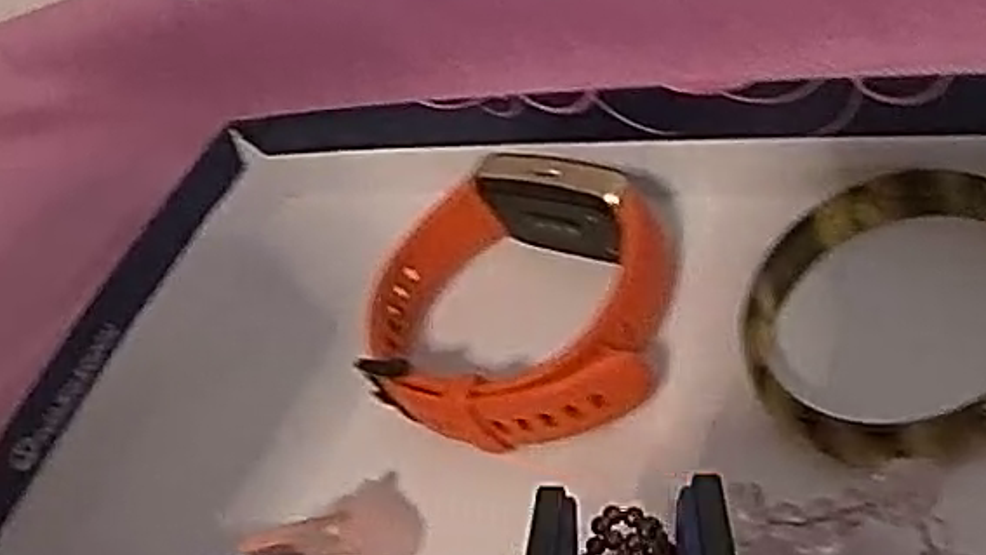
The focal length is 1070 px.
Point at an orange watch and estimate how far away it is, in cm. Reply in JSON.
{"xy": [520, 193], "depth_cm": 22.8}
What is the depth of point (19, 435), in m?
0.239
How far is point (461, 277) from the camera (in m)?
0.247
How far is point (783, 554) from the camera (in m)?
0.148
